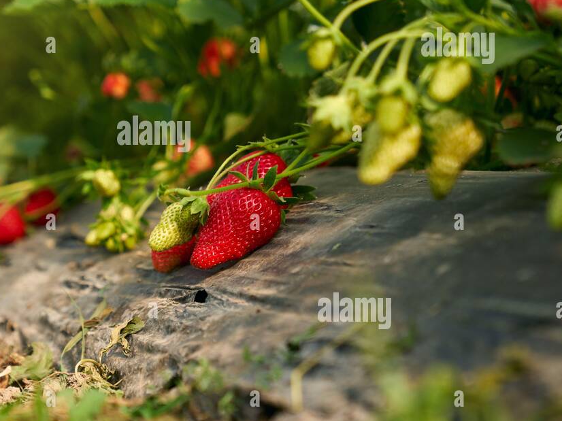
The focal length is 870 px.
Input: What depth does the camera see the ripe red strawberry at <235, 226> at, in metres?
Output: About 0.361 m.
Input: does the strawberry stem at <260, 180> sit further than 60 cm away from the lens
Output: No.
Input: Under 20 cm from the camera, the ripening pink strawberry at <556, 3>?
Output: No.
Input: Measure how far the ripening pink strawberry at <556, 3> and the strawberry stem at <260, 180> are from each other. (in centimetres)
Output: About 13.5 cm.
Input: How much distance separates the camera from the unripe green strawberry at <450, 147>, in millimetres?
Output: About 290 mm.
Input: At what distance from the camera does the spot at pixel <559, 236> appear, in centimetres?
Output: About 27.4 cm.
